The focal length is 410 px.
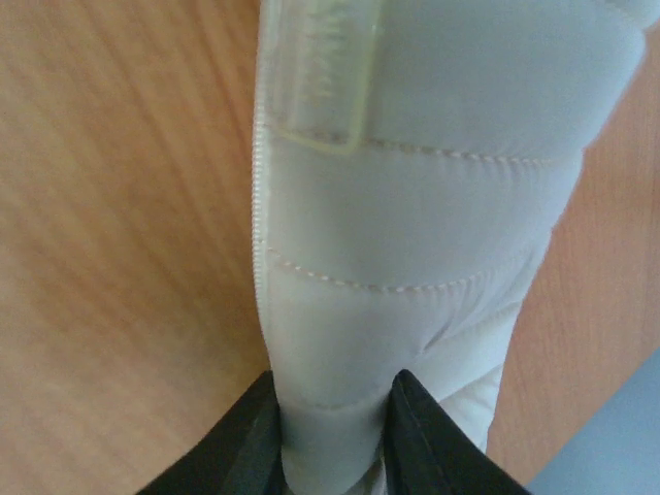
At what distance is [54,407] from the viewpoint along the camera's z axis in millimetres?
89

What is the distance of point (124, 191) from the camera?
0.081 m

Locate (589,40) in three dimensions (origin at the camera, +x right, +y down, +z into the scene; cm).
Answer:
(8.0, -6.4, 12.4)

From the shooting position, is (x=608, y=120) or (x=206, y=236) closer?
(x=206, y=236)

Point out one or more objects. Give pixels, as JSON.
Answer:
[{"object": "cream pouch", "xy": [413, 237]}]

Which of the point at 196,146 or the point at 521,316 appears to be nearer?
the point at 196,146

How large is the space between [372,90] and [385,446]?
7.7 centimetres

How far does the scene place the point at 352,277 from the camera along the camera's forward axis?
0.298ft

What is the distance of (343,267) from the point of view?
3.53 inches

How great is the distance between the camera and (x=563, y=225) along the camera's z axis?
165 mm

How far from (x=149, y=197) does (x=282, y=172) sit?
0.028 m

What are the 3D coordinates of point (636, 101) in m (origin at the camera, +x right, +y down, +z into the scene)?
(0.122, -0.058, 0.159)

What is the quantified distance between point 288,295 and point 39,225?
0.049m

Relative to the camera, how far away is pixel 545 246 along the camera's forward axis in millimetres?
162

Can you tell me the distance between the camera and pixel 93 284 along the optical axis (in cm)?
8.4

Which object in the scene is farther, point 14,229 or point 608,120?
point 608,120

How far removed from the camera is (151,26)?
0.240 feet

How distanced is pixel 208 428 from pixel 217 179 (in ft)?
0.230
